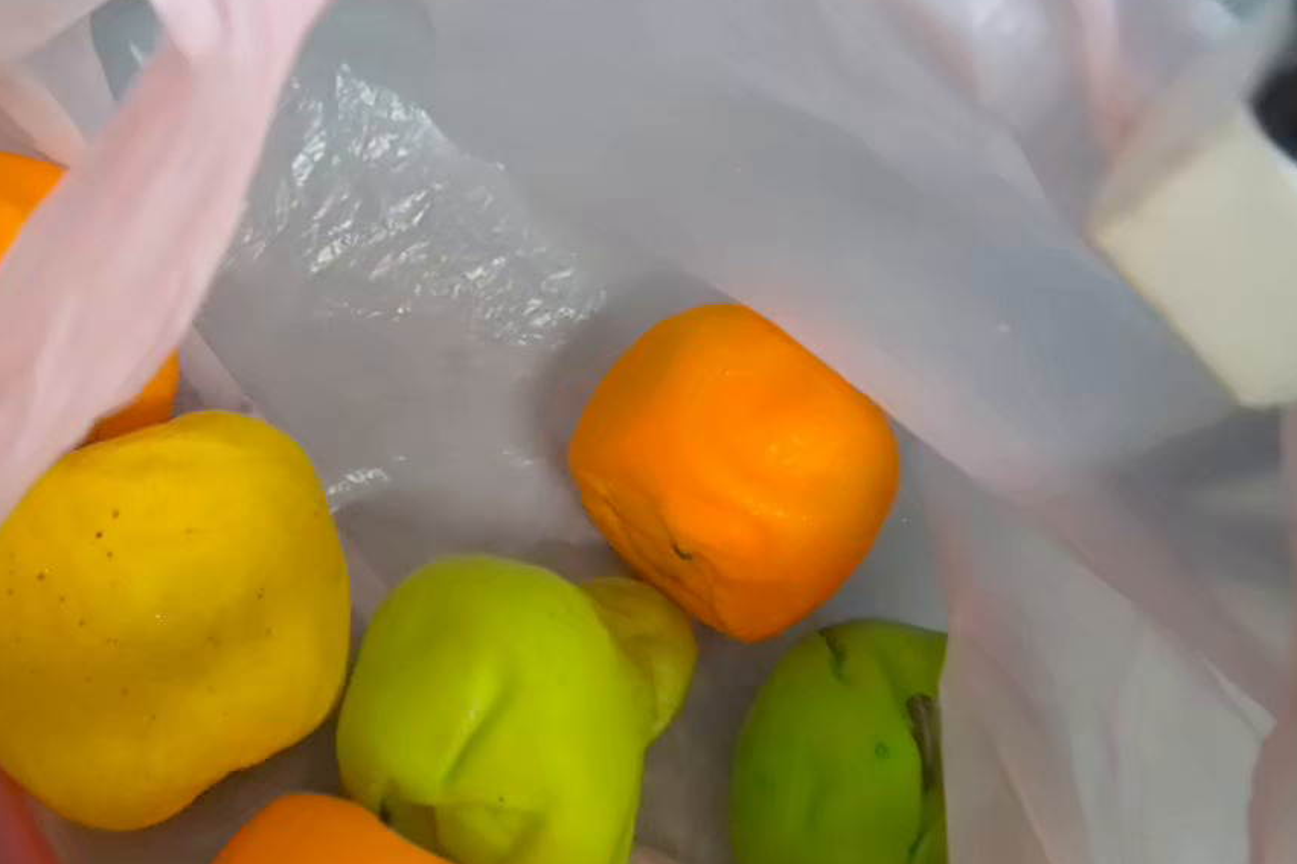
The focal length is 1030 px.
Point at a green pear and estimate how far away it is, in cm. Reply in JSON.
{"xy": [515, 681], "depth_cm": 19.3}
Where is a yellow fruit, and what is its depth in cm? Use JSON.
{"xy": [150, 605], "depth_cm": 18.0}
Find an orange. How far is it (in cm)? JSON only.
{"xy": [729, 447], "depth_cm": 22.0}
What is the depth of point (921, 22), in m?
0.111
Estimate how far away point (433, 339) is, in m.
0.282
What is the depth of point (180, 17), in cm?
6.9
